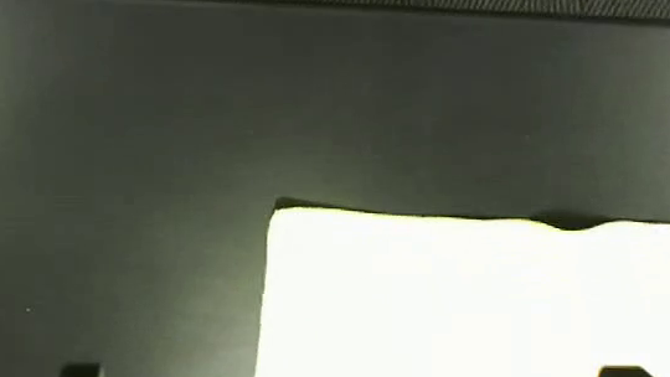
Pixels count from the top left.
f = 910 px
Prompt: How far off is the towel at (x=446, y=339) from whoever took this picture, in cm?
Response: From the viewpoint of this photo, the towel at (x=446, y=339) is 62.2 centimeters away.

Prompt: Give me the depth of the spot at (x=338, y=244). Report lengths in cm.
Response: Looking through the camera, the spot at (x=338, y=244) is about 59.0 centimeters away.

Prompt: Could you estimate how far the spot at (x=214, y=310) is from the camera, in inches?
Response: The depth of the spot at (x=214, y=310) is 24.1 inches.

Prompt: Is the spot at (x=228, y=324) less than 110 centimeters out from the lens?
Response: yes

